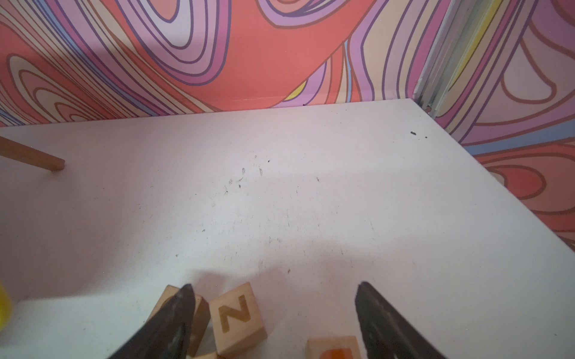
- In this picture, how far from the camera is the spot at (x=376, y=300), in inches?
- 3.1in
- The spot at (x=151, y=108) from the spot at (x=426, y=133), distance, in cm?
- 49.8cm
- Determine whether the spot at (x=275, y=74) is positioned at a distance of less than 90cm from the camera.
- yes
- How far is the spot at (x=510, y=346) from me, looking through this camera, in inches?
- 5.4in
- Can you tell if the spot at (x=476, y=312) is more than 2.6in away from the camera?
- yes
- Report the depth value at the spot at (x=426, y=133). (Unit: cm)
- 30.9cm
